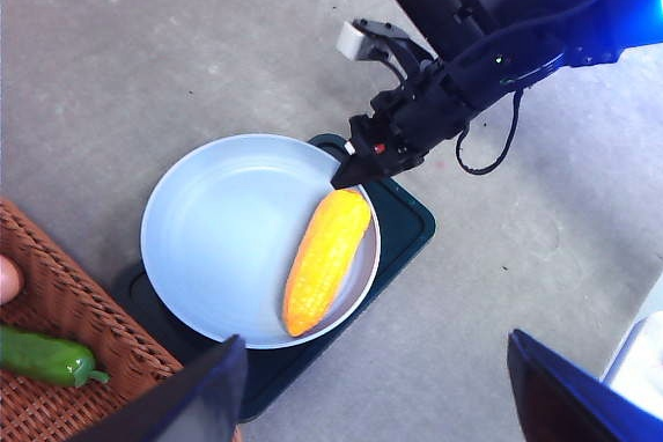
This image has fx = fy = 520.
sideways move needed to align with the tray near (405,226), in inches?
Right: 1.0 in.

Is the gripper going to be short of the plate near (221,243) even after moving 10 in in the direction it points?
Yes.

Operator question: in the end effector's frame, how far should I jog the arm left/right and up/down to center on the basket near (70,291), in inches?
Left: 8.7 in / down: 4.2 in.

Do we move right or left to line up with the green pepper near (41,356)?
Left.

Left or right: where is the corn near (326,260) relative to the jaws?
Left.

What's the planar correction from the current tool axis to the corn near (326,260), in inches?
Left: 1.8 in / down: 4.7 in.

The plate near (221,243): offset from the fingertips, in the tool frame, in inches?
Left: 5.7 in / down: 4.6 in / forward: 13.3 in.

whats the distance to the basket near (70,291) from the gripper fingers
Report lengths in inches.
~13.2 in.

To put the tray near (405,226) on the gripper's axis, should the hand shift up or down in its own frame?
Down.

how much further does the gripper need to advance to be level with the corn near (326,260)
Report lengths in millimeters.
~306 mm.

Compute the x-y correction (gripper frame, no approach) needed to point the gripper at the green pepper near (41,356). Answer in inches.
Left: 9.2 in / down: 5.7 in.

